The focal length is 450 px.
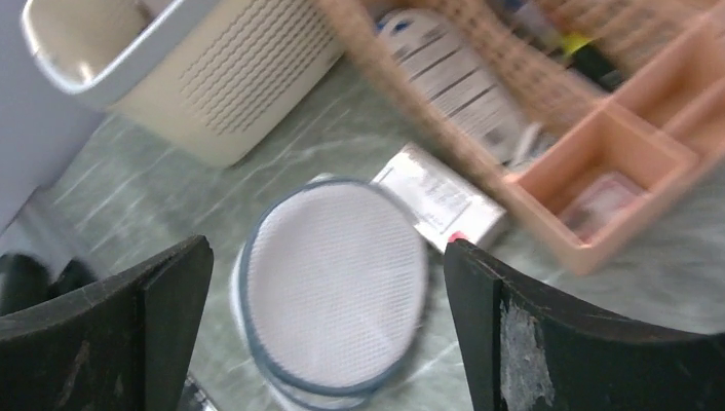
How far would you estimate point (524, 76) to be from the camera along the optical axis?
1.209ft

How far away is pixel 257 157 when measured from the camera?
0.52m

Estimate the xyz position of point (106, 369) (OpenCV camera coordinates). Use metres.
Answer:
(-0.049, 0.031, 0.083)

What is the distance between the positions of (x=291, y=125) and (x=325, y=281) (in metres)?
0.23

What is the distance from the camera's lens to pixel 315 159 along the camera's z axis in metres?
0.49

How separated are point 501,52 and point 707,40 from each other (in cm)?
13.5

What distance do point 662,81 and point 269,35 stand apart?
33.2cm

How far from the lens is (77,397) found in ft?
0.24

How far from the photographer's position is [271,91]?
0.48m

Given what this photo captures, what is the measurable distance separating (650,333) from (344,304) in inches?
12.05

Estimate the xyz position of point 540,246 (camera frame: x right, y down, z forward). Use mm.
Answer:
(144, 33, 368)

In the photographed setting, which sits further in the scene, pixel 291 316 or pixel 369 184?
pixel 369 184

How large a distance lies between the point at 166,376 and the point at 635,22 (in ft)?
1.29

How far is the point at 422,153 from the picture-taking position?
40.2 cm

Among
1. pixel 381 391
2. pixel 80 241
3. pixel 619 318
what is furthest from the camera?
pixel 80 241

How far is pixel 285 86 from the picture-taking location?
0.49 meters

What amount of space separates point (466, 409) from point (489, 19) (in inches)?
11.90

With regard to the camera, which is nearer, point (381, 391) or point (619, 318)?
point (619, 318)

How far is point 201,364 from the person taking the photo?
17.79 inches

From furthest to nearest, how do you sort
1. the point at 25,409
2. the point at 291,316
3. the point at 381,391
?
the point at 381,391 > the point at 291,316 > the point at 25,409

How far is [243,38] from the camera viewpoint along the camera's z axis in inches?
16.18

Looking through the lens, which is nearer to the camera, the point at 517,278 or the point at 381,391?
the point at 517,278

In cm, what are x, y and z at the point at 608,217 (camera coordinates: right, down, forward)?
(18.4, 0.9, 34.0)
